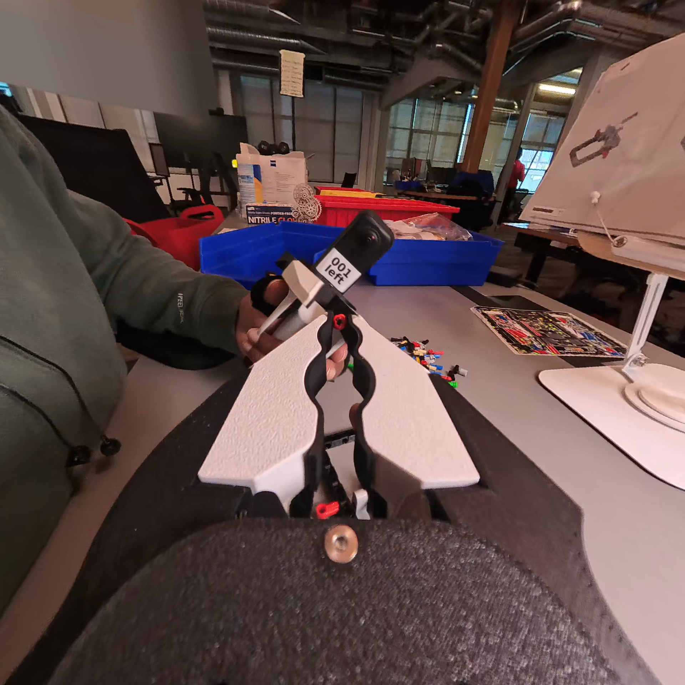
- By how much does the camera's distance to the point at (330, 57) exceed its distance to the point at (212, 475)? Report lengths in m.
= 4.842
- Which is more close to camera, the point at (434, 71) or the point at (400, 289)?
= point at (400, 289)
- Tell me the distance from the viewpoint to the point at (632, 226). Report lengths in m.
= 0.298
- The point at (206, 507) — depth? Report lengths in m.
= 0.058
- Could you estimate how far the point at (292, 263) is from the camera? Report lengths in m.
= 0.196
